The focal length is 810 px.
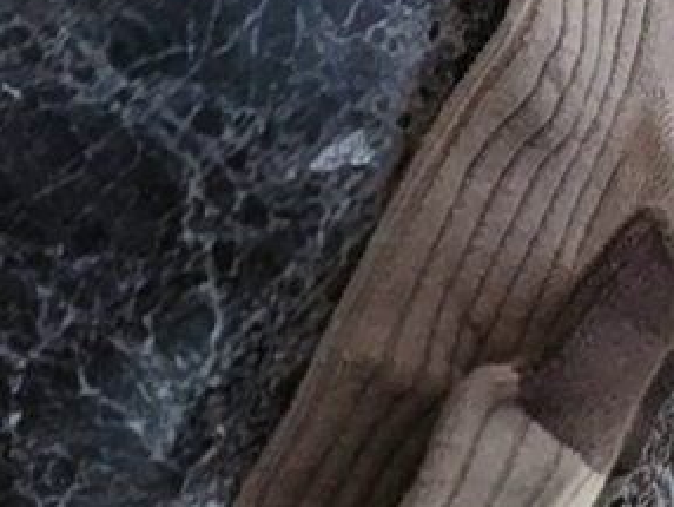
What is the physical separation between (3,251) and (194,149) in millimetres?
24

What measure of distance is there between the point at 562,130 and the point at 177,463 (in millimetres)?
72

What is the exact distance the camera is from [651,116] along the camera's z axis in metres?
0.13

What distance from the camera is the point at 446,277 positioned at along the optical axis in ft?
0.36

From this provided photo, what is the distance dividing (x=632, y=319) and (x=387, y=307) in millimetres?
33

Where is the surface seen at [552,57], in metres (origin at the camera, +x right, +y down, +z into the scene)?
(0.031, -0.028, 0.112)

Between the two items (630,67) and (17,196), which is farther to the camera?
(630,67)

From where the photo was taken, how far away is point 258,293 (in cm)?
10.0

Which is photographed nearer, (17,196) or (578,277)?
(17,196)

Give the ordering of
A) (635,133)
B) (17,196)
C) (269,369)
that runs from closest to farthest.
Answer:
(17,196), (269,369), (635,133)

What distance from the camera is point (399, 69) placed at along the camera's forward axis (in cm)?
10.3

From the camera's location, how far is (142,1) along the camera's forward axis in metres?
0.08

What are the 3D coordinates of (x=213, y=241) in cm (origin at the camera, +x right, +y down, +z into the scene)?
(-1.5, -0.1, 9.5)

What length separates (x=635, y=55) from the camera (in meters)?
0.12

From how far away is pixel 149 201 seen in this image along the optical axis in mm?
89

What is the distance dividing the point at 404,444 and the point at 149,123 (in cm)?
5.6

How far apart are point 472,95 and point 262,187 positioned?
33 millimetres

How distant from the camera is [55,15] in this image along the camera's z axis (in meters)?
0.08

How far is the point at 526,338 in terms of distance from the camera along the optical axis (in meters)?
0.12

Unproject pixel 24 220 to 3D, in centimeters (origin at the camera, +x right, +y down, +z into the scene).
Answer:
(-3.3, -0.3, 8.1)

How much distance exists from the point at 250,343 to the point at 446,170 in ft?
0.11

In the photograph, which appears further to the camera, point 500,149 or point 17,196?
point 500,149

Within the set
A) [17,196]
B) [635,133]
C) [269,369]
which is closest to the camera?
[17,196]
